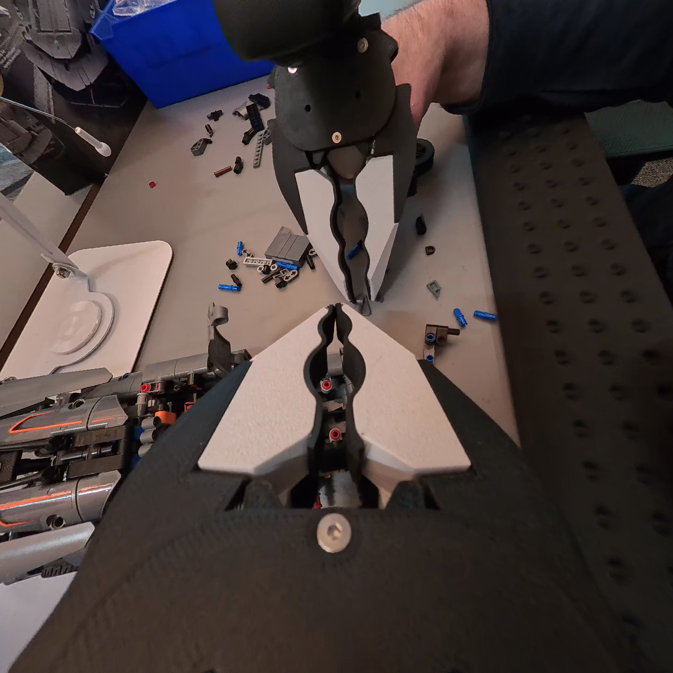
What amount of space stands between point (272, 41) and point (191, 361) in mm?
181

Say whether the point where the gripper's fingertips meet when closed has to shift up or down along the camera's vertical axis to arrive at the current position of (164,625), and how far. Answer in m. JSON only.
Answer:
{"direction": "down", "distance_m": 0.056}

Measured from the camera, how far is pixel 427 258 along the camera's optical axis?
9.96 inches

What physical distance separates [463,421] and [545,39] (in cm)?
31.2

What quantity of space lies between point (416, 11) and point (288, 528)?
0.961 ft

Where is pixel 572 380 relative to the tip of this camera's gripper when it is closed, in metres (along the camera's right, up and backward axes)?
(0.144, -0.043, -0.021)

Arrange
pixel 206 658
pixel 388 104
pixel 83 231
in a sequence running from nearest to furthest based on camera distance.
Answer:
pixel 206 658
pixel 388 104
pixel 83 231

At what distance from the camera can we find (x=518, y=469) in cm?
6.3

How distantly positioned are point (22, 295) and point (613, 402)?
23.38 inches

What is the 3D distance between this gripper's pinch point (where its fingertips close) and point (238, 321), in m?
0.150

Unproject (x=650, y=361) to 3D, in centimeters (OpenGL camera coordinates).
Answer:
(18.7, -1.5, -16.8)

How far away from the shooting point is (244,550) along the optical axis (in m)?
0.047

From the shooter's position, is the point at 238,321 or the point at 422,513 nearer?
the point at 422,513

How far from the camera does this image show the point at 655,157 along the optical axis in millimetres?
353

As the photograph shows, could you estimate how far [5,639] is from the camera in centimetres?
20.0

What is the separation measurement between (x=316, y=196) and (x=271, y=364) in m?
0.148

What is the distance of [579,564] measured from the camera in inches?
1.92

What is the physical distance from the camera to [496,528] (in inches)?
2.09

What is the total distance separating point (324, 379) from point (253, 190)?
10.73 inches

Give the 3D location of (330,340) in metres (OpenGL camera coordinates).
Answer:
(-0.003, -0.002, -0.128)

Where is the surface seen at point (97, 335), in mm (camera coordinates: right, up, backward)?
(-243, 1, -288)

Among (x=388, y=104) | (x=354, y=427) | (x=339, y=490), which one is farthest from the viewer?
(x=339, y=490)

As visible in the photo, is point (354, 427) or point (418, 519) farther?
point (354, 427)

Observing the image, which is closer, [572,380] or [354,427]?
[354,427]

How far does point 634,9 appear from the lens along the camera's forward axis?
203 millimetres

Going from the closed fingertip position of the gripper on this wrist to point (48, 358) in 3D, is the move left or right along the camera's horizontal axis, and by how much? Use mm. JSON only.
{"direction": "left", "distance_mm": 297}

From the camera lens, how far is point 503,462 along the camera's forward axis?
0.064 m
